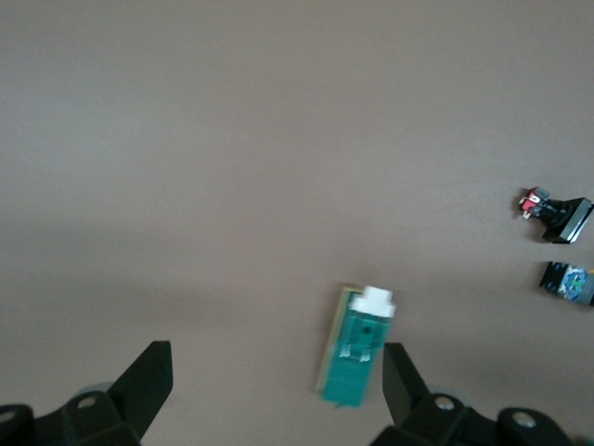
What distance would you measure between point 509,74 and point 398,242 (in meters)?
0.222

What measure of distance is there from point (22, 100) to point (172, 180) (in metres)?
0.172

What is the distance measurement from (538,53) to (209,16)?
361 mm

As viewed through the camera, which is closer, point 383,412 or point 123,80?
point 123,80

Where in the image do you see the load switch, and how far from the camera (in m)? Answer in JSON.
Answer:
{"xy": [357, 359], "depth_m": 0.366}

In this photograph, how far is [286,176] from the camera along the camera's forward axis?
1.268 feet

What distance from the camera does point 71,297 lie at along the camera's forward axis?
38.0 centimetres

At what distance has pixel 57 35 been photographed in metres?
0.367

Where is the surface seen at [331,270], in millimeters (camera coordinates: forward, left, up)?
(394, -35, -48)

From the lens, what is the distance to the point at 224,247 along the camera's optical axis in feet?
1.269

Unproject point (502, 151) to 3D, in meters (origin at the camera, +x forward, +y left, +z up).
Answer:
(0.397, -0.225, 0.083)

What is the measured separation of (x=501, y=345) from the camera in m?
0.408

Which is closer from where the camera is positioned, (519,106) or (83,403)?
(83,403)

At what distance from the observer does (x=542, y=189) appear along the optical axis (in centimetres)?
39.4

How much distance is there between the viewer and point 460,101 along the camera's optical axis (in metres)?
0.393

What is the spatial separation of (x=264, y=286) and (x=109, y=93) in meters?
0.261

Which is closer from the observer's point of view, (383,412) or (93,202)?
(93,202)

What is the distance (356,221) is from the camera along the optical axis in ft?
1.289
